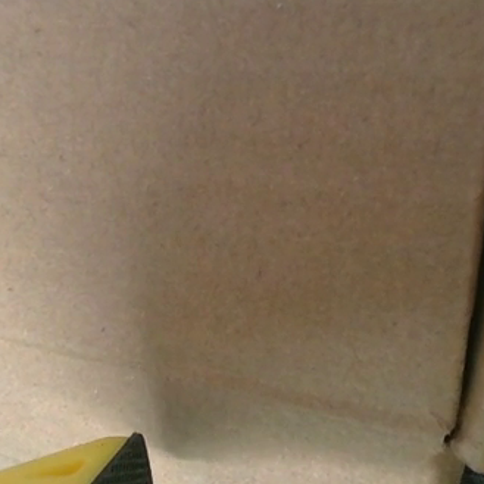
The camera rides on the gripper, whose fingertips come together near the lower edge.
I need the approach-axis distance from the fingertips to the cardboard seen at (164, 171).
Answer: Roughly 0.5 centimeters.
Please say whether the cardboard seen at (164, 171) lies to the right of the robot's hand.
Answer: No.
